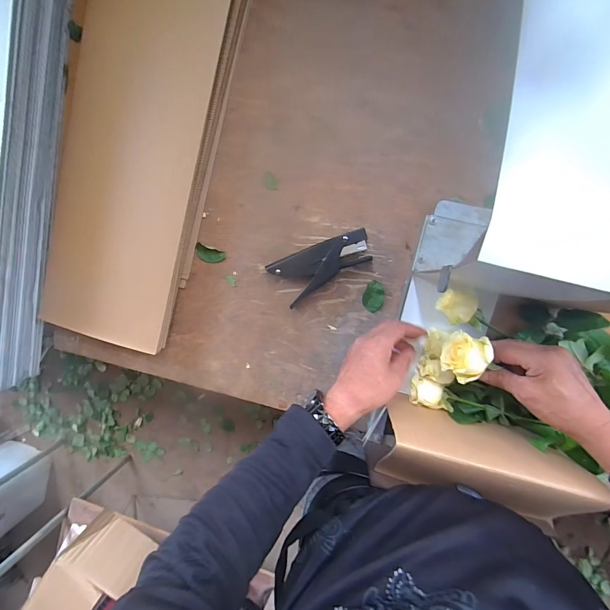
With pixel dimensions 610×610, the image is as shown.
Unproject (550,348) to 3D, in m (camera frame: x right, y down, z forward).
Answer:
(0.272, 0.048, 0.370)

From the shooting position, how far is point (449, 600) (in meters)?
0.23

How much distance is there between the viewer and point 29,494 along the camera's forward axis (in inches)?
54.96

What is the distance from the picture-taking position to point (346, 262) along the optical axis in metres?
0.48

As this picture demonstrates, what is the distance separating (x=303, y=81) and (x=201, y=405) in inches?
46.66

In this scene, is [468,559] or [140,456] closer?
[468,559]

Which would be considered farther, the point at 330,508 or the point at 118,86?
the point at 118,86

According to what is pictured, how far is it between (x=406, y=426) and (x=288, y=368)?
0.21m

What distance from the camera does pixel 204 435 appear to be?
1342mm

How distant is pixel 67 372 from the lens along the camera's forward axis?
4.517ft

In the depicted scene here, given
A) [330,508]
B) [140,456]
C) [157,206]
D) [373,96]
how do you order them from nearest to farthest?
[330,508] < [373,96] < [157,206] < [140,456]

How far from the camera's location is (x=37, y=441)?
1411mm

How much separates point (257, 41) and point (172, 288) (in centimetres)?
38.5

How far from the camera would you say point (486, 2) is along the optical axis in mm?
428

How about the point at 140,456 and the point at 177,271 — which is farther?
the point at 140,456

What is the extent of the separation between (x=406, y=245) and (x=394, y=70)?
0.789 feet

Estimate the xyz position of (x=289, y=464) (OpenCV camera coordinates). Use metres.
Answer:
(-0.016, 0.162, 0.341)

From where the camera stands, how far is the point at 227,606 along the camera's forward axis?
28.9 centimetres

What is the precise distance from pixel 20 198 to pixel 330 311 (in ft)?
1.58

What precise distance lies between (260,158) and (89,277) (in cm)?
33.4

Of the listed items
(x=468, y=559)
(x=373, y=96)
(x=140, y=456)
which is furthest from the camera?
(x=140, y=456)

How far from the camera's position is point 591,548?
120.9cm

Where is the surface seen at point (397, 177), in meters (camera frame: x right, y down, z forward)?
(0.132, -0.183, 0.479)
